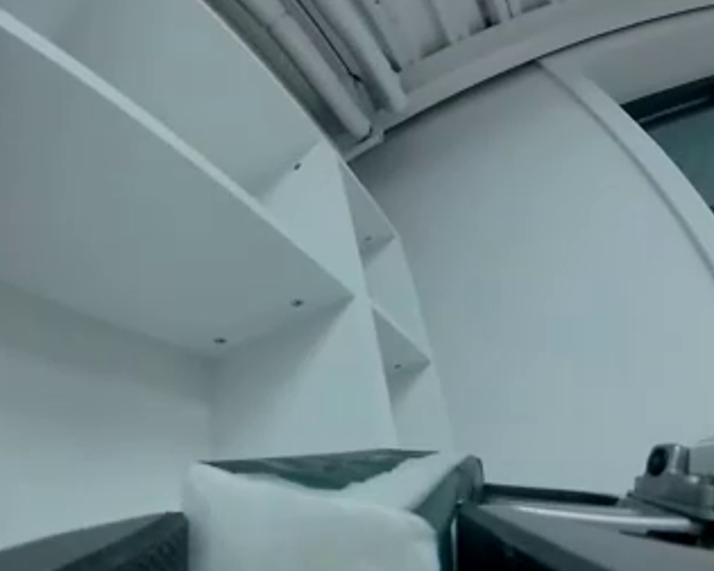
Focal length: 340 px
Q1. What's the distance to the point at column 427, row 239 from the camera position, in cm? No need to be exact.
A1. 117 cm

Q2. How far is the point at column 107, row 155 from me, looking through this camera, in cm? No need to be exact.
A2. 19 cm

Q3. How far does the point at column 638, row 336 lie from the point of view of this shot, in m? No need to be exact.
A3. 0.75 m

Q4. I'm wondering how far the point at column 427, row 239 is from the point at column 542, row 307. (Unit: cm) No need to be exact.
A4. 44 cm

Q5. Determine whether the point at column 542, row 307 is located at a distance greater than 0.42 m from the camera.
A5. yes

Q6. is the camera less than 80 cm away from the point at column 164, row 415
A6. yes

